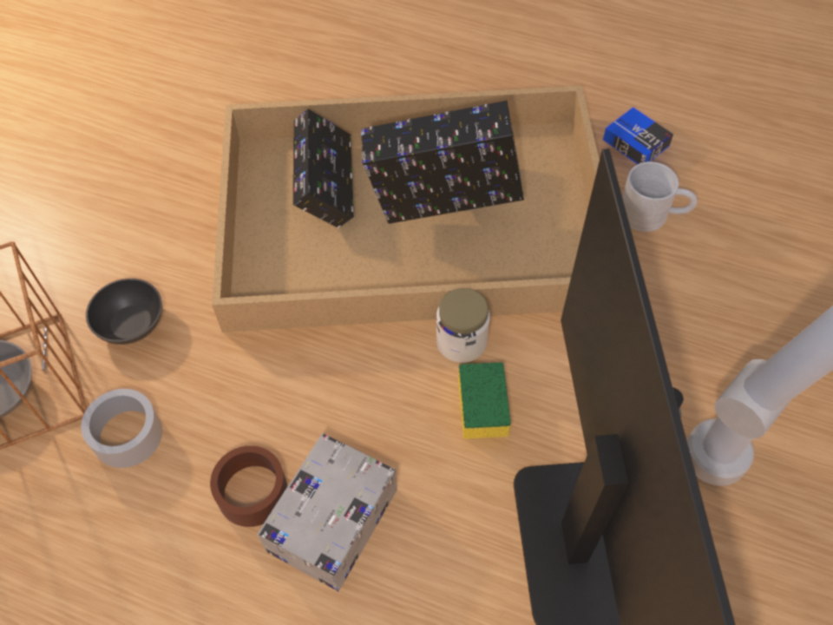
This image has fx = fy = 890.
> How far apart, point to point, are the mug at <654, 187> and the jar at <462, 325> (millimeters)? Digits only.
447
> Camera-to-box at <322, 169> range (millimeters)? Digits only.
1405
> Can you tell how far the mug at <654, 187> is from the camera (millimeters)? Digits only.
1441
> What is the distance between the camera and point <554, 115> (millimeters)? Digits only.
1540
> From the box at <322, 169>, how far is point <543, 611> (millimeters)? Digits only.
737
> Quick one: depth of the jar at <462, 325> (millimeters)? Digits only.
1224
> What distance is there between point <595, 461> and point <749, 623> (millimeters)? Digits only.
359
